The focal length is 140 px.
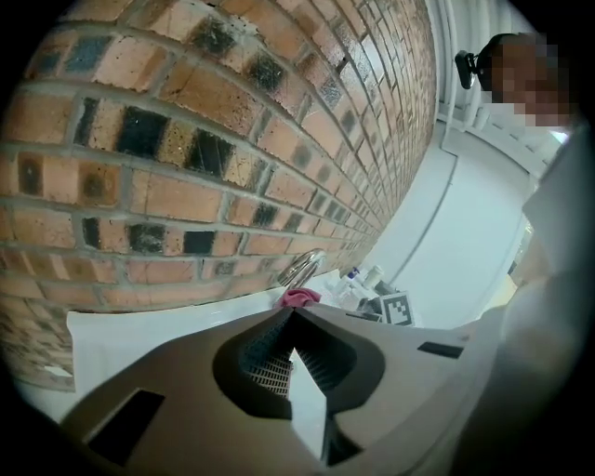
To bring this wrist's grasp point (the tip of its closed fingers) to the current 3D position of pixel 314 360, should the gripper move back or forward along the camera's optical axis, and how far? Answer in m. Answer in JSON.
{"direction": "back", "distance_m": 0.037}

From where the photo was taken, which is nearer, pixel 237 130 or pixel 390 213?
pixel 237 130

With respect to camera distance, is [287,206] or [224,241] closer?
[224,241]

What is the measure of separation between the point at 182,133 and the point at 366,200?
590 millimetres

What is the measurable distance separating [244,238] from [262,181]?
104mm

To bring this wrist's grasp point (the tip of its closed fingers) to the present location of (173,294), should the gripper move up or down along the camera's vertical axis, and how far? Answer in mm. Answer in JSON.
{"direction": "down", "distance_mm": 55}

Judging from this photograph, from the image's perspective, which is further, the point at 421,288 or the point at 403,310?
the point at 421,288

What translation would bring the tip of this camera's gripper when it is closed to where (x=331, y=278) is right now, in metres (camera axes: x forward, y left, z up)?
(0.635, -0.191, -0.187)

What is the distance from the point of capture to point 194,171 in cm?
13.3

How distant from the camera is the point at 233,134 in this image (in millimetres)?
136

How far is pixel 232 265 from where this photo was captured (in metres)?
0.260

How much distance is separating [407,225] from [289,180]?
5.229 ft

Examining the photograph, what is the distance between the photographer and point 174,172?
4.64 inches

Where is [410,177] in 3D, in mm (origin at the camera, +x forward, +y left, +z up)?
(977, -1010, 512)

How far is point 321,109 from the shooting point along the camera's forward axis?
0.180 metres

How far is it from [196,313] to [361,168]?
1.824ft

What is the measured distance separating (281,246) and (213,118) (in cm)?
27.1

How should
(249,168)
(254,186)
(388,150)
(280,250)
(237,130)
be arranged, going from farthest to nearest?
1. (388,150)
2. (280,250)
3. (254,186)
4. (249,168)
5. (237,130)

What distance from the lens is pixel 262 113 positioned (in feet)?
0.459

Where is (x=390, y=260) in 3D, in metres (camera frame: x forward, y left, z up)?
(1.357, -1.037, -0.282)

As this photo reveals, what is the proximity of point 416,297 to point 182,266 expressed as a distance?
188.5 cm

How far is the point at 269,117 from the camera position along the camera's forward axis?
0.485ft

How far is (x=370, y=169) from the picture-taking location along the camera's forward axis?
0.404 meters

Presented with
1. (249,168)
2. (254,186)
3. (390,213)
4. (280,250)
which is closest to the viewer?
(249,168)

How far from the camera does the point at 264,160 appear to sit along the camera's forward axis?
18.2cm

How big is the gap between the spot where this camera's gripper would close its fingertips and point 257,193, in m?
0.167

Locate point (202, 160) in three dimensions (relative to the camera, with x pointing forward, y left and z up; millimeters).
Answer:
(132, 107, 86)
